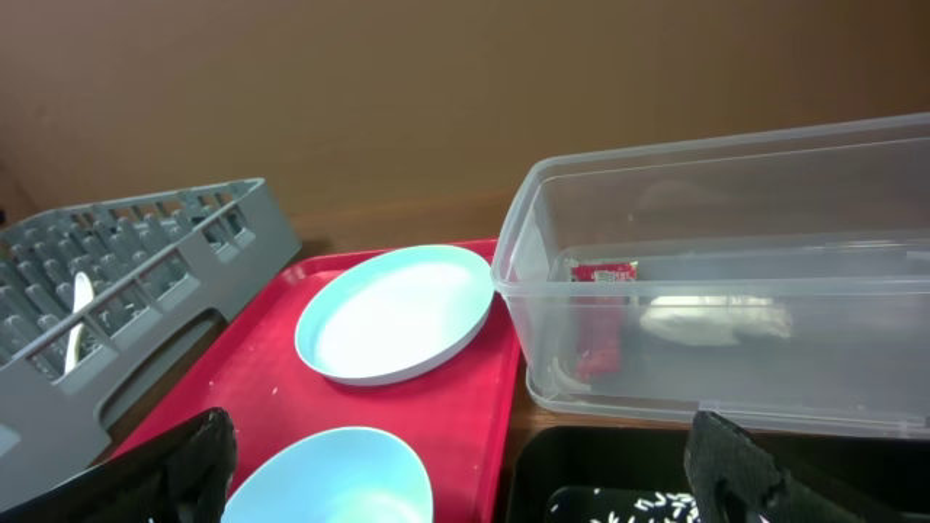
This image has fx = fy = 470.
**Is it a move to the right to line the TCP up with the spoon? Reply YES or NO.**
NO.

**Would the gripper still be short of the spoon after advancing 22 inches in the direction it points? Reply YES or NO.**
NO.

